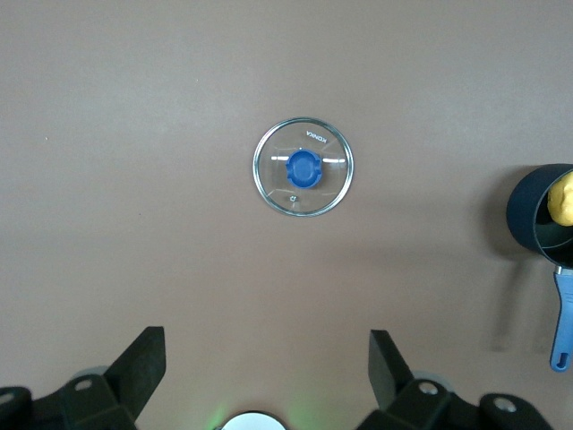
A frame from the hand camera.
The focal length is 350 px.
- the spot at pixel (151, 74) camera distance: 582 millimeters.
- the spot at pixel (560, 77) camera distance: 571 millimeters.
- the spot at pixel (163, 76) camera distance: 582 millimeters.
